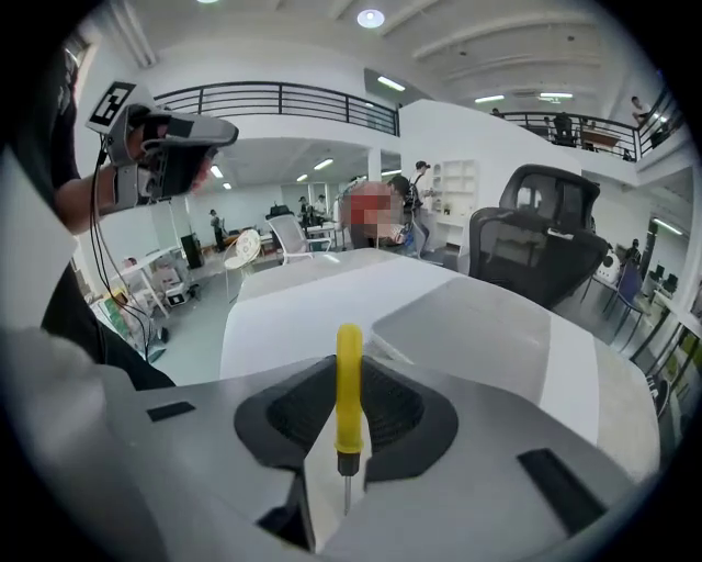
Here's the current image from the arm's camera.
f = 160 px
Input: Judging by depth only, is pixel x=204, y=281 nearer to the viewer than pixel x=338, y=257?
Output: no
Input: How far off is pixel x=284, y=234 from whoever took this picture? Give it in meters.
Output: I'd estimate 1.53 meters.
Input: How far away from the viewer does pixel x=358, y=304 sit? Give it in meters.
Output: It's about 0.40 meters away.
